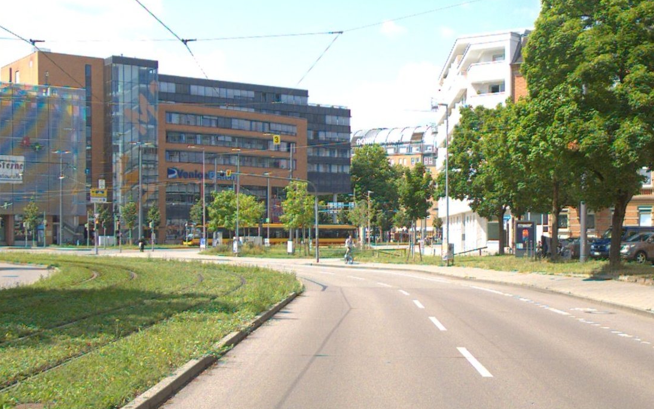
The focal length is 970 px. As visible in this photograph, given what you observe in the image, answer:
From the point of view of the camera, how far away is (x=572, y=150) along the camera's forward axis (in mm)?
35046

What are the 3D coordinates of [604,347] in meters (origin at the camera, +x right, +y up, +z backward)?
(4.13, -2.02, -14.10)

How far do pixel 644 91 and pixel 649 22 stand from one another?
11.8 ft

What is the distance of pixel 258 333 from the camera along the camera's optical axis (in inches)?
593

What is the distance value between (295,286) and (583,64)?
1213cm

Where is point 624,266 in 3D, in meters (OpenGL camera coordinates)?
(11.67, -2.30, -37.24)

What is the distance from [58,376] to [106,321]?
238 inches

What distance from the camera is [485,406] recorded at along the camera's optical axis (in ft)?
28.9

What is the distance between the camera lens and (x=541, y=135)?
38.1 metres

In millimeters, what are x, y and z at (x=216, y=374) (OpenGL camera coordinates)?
(-1204, -1759, -10553)

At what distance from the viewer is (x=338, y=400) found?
900 centimetres

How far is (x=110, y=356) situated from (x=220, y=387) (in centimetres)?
174

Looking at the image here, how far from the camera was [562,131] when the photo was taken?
3352 centimetres

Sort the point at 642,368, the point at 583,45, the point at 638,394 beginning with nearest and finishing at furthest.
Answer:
1. the point at 638,394
2. the point at 642,368
3. the point at 583,45

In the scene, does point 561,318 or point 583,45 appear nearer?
point 561,318

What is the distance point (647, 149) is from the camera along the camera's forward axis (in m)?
32.5

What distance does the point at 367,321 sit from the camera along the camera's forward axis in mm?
17918

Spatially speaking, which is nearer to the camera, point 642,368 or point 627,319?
point 642,368

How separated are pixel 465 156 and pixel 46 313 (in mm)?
55201

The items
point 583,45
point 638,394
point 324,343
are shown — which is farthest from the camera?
point 583,45

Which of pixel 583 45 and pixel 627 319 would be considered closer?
pixel 627 319

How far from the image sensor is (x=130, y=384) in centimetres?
901

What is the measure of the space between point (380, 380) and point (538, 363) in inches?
104
